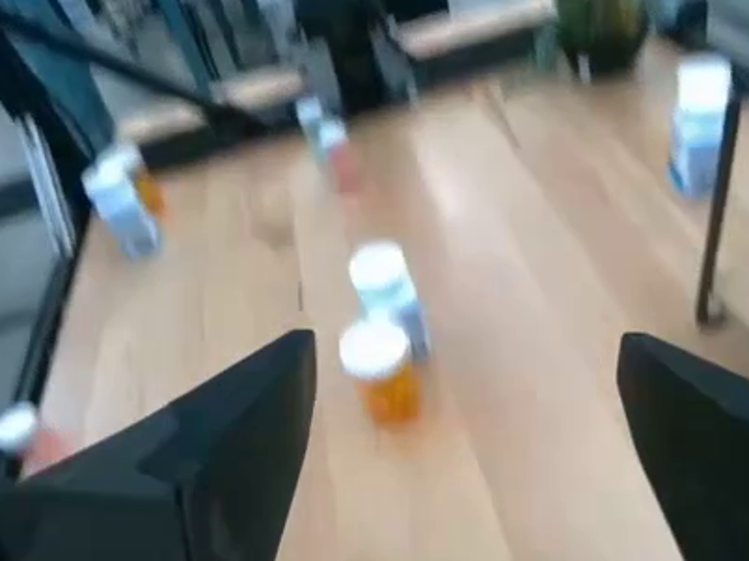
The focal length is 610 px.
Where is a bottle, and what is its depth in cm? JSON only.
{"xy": [377, 267], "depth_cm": 41.5}
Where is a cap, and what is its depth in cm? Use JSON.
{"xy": [373, 343], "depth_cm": 39.0}
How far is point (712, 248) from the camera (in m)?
0.377
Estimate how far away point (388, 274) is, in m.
0.408
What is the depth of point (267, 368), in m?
0.088
